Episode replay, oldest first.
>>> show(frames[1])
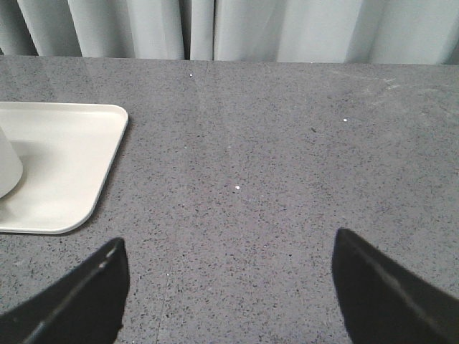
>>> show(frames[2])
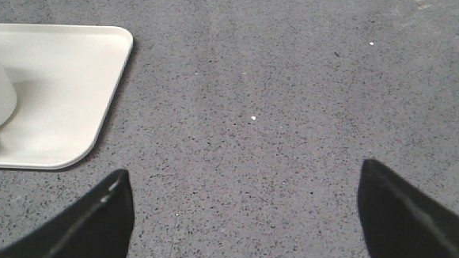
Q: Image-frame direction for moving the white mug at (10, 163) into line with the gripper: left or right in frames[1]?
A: Right
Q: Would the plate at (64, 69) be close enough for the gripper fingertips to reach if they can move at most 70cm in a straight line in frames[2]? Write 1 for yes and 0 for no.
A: 1
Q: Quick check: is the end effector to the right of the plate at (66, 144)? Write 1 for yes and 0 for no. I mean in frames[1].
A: 1
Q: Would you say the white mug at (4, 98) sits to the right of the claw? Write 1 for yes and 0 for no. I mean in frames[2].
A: 0
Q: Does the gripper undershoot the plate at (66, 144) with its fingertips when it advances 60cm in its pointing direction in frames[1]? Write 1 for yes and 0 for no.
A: 0
